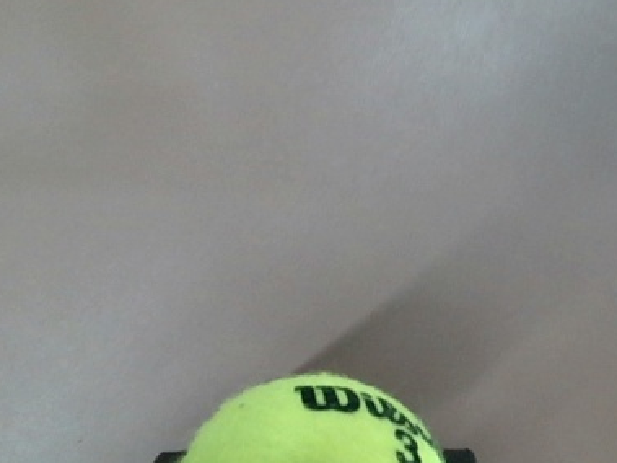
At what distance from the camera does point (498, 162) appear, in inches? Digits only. 16.2
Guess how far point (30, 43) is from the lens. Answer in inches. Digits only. 17.0
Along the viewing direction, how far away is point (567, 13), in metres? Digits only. 0.402
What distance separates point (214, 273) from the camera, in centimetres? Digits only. 43.3
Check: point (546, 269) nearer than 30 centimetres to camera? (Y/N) N
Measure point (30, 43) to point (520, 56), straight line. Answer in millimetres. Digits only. 323
